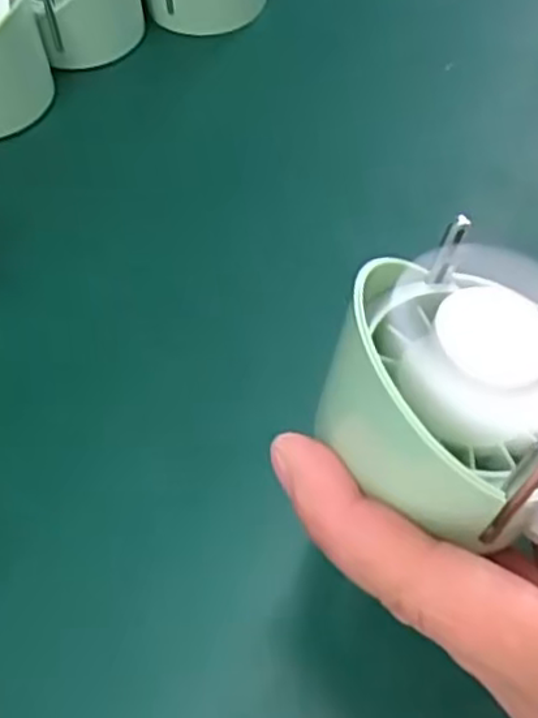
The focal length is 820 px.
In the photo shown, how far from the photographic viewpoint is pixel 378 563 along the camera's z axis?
17.1cm

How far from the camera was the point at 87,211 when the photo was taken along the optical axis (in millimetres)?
345

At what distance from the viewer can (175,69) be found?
39.8cm

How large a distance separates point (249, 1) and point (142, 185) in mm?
119

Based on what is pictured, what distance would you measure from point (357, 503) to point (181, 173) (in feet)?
0.739

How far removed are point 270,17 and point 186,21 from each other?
4.2 cm

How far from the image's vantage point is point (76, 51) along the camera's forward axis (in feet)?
1.264

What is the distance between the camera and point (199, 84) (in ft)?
1.290

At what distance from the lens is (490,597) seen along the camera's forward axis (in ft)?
0.527

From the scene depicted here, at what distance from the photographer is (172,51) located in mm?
407

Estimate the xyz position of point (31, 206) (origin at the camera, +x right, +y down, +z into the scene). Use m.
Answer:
(-0.097, -0.062, 0.339)

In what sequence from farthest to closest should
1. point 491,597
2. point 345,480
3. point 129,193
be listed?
point 129,193
point 345,480
point 491,597

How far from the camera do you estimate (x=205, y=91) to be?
39.0cm

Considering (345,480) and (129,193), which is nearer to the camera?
(345,480)

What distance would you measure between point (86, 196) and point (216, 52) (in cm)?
11.3

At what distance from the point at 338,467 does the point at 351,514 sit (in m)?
0.012

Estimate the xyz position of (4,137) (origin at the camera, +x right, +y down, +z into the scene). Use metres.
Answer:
(-0.115, -0.097, 0.361)

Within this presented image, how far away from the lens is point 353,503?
178 mm

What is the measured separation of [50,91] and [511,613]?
31.9 centimetres

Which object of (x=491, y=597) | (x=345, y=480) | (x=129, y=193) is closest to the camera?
(x=491, y=597)

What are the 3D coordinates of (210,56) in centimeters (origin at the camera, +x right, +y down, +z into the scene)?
(-2.9, -14.9, 40.3)

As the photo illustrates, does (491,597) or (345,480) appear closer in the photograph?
(491,597)

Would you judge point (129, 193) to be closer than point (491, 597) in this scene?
No
